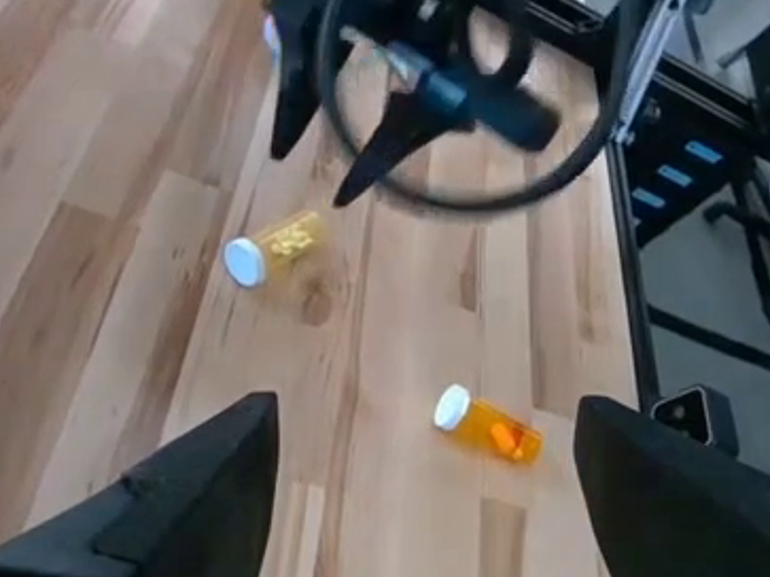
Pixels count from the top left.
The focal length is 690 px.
Operator: A curtain drawn sideways across the camera's view hides the yellow bottle @ (469, 418) sooner than the yellowish bottle @ (257, 253). Was it drawn from the right or left?
Robot: right
Operator: If a robot asked for the item further left, in the camera's view, chose wrongly, which did it take, the yellow bottle @ (469, 418) or the yellowish bottle @ (257, 253)?
Robot: the yellow bottle
